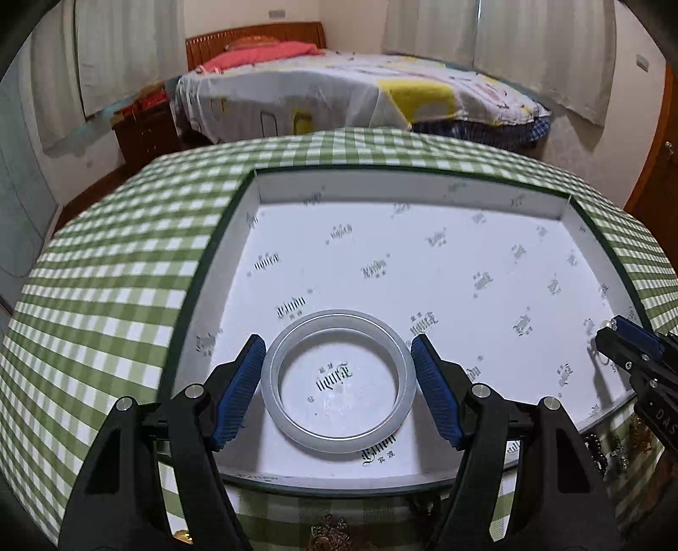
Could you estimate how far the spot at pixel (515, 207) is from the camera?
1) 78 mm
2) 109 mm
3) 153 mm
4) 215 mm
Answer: 4) 215 mm
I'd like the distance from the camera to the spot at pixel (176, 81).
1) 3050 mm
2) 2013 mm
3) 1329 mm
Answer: 3) 1329 mm
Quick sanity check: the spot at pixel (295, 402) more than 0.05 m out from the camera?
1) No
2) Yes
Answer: 2) Yes
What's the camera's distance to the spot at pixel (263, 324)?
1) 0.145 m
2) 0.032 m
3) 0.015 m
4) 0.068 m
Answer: 1) 0.145 m
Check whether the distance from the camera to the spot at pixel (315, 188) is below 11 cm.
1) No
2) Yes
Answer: 1) No
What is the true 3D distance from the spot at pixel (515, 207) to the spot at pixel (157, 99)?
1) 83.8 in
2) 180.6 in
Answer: 1) 83.8 in
